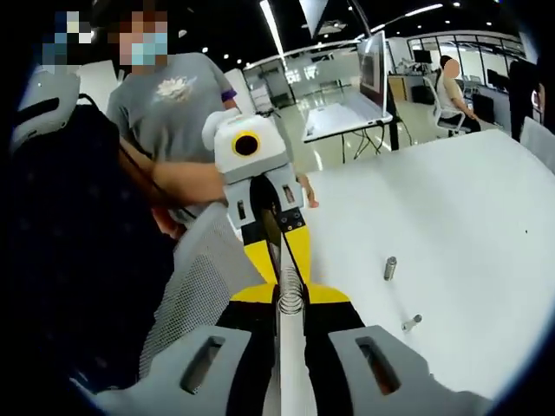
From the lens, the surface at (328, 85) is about 162.8 inches away.
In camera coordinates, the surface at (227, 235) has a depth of 12.3 inches.
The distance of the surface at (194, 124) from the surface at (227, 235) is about 13.2 inches.
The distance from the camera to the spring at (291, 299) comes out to 4.2 inches.
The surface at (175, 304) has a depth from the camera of 7.2 inches.
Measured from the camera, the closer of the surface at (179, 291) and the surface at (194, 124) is the surface at (179, 291).
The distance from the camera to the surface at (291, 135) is 133.2 inches.
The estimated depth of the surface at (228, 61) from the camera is 140.7 inches.
